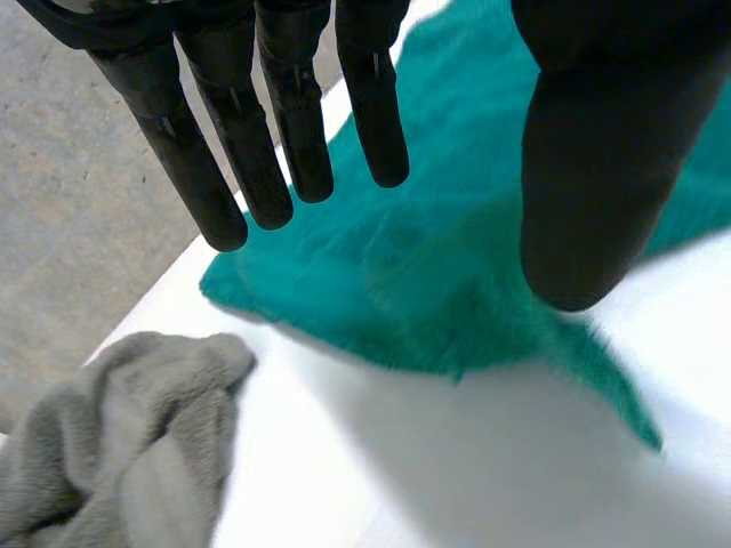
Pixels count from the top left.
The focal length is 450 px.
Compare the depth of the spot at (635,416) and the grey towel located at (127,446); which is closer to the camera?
It's the spot at (635,416).

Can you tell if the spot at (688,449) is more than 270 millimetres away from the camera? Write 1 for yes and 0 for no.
0

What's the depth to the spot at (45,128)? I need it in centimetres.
That's 52.4 centimetres.

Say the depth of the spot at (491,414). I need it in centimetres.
The depth is 17.2 centimetres.

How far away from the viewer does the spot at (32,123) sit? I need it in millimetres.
The depth is 517 millimetres.

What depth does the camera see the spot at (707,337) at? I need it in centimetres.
It's 14.4 centimetres away.

